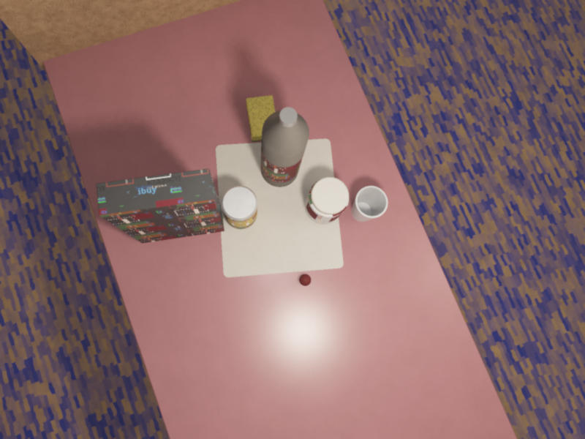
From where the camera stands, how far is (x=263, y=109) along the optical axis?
44.81 inches

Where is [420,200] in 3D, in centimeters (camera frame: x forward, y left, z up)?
(208.7, -53.4, 7.8)

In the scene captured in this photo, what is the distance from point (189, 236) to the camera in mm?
1104

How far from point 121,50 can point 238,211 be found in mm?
510

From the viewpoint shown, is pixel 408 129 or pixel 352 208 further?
pixel 408 129

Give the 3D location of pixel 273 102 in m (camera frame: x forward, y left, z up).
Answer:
(1.179, 0.044, 0.276)

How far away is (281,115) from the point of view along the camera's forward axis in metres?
0.843

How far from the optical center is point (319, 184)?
1032 mm

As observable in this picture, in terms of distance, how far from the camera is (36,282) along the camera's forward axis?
1.909 metres

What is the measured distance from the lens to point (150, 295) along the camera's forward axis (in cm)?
107.4

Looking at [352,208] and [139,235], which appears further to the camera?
[352,208]

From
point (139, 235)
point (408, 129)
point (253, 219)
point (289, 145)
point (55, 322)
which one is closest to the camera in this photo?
point (289, 145)

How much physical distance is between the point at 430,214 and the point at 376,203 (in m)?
1.051

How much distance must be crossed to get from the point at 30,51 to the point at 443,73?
168.8cm

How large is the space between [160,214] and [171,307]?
302 millimetres

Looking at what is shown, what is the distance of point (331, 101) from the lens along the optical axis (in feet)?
3.908

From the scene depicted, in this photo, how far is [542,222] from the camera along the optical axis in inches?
83.02

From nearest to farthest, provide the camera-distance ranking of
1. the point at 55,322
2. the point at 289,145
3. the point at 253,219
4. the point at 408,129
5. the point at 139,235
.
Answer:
the point at 289,145, the point at 139,235, the point at 253,219, the point at 55,322, the point at 408,129

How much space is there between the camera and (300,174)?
3.773ft

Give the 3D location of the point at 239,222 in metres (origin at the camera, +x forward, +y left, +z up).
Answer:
(1.025, 0.109, -0.005)

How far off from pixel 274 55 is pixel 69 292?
1.271m

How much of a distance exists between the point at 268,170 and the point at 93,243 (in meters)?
1.186
